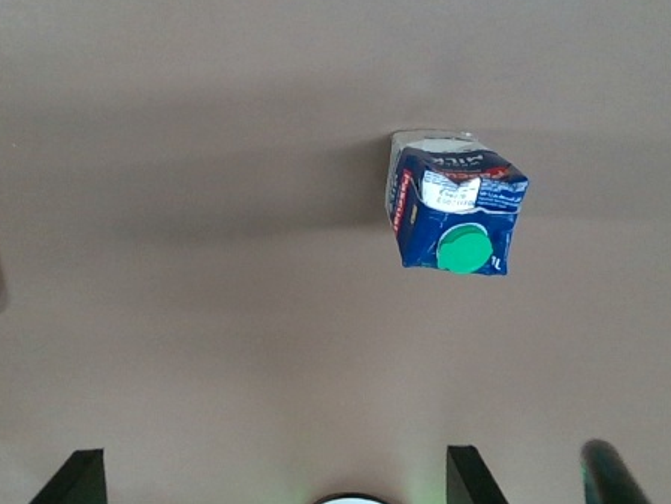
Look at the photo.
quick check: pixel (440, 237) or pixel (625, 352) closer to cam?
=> Pixel (440, 237)
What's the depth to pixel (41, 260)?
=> 23.9 inches
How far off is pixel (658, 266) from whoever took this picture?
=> 22.5 inches
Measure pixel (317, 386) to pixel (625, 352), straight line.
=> 12.9 inches
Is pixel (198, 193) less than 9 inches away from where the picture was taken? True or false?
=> False
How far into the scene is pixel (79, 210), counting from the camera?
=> 22.9 inches
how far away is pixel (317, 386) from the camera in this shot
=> 25.6 inches
